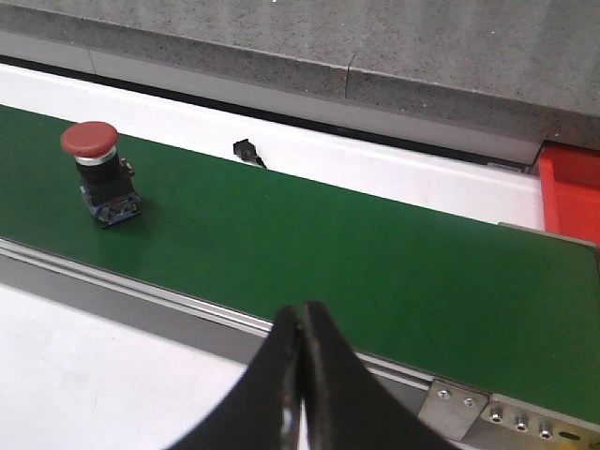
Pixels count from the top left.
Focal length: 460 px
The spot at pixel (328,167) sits 53 centimetres from the camera.
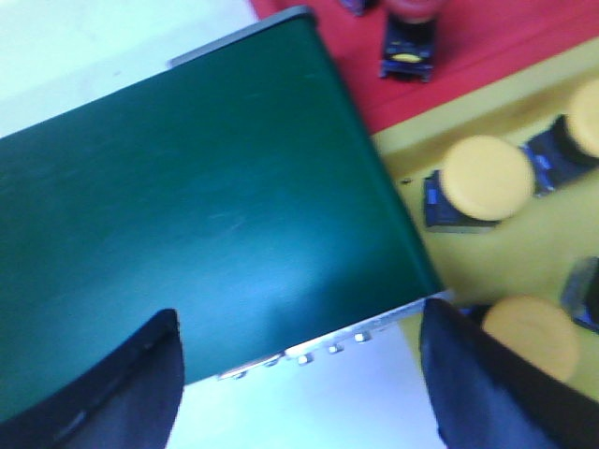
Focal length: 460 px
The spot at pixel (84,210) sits 22 centimetres from the camera.
